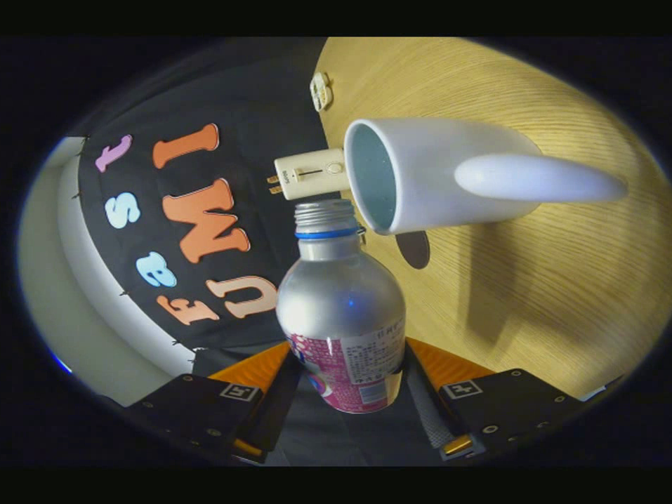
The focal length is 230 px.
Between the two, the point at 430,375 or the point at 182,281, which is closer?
the point at 430,375

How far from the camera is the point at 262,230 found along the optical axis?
35.84 inches

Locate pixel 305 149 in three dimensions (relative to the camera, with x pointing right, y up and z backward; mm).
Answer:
(-114, 428, -758)

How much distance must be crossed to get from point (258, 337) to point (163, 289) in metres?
0.674

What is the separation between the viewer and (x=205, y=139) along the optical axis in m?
0.631

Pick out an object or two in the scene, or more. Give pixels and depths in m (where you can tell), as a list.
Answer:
- bottle (341, 309): 0.093 m
- cup (429, 174)
- dark disc (413, 250)

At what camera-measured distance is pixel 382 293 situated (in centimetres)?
9.8

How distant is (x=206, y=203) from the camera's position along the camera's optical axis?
2.551 feet

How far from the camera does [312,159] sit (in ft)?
1.522

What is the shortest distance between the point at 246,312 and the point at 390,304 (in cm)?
124.3

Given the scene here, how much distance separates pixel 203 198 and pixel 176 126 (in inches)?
14.52

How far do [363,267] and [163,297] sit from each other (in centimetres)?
132.6

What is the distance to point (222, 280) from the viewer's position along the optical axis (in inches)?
39.64

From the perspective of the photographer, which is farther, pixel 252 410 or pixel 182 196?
pixel 182 196

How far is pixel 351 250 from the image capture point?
104 mm

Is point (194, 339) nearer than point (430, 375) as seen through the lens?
No

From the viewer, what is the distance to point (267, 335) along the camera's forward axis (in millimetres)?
1313

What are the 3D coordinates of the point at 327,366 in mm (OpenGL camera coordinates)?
(-5, -65, -100)
